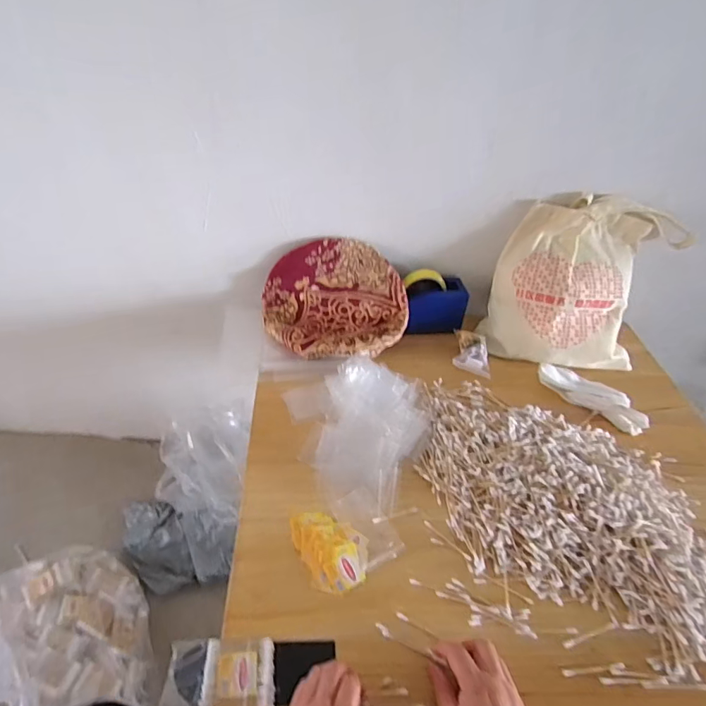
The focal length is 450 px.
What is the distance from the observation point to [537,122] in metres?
0.751

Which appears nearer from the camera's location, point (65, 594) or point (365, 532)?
point (365, 532)

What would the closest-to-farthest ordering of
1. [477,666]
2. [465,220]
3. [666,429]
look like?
[477,666]
[666,429]
[465,220]

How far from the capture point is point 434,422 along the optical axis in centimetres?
78.2

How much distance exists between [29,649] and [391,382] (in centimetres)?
81.3

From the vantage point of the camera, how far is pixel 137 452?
48.25 inches

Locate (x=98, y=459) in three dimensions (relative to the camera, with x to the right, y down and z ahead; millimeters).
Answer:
(-714, 297, 1195)

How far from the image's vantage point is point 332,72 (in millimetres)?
737

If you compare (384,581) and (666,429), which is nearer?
(384,581)

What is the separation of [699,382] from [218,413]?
1655mm

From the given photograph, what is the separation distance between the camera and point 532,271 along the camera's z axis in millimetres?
862

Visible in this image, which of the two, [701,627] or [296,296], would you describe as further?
[296,296]

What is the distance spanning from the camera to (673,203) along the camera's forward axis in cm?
151.2

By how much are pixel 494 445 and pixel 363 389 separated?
0.217 metres

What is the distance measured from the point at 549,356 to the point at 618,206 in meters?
0.287

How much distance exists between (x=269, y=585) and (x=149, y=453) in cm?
80.1

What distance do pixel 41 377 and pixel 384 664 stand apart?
1.077 meters

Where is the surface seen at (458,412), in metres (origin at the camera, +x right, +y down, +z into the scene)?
(0.166, 0.096, 0.788)

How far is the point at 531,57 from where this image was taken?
68.2 centimetres

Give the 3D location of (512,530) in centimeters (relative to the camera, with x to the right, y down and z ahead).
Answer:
(20.5, 23.5, 65.4)

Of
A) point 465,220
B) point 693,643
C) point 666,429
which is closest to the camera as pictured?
point 693,643

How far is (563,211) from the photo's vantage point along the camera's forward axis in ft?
2.729

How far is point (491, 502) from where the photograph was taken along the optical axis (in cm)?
67.8
